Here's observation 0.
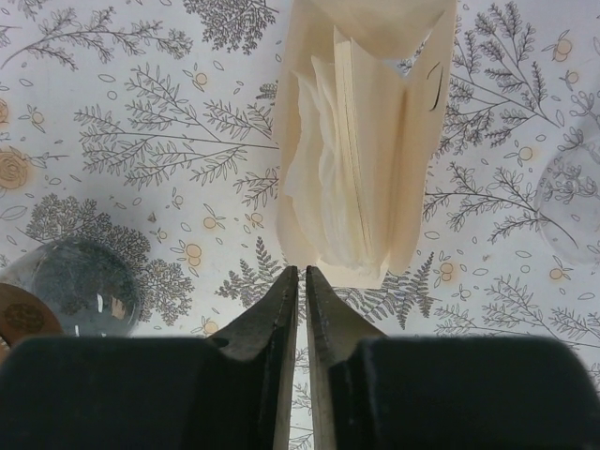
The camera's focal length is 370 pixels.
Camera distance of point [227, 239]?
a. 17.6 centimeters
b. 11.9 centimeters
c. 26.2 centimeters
c
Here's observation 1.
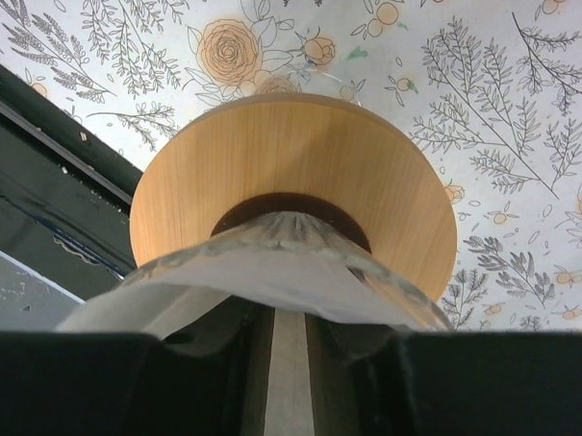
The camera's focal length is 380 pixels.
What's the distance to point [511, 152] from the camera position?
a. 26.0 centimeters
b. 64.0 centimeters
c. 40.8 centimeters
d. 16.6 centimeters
a
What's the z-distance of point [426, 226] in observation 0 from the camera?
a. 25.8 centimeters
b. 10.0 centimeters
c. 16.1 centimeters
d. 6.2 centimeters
a
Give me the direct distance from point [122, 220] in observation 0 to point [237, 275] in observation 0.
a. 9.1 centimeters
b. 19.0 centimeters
a
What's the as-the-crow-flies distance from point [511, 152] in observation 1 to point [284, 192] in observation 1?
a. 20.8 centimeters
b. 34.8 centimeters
a
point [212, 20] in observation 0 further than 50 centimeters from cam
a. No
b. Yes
a
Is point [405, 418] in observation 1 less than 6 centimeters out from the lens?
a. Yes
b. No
a
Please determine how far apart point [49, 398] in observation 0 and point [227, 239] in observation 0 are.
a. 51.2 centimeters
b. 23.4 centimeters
b
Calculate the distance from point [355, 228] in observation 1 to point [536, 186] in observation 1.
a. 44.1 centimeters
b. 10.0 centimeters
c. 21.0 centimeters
c
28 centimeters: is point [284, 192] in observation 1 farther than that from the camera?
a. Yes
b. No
b
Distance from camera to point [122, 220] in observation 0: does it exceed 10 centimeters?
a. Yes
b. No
a
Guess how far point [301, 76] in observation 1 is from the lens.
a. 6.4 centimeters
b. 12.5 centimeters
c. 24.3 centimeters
c
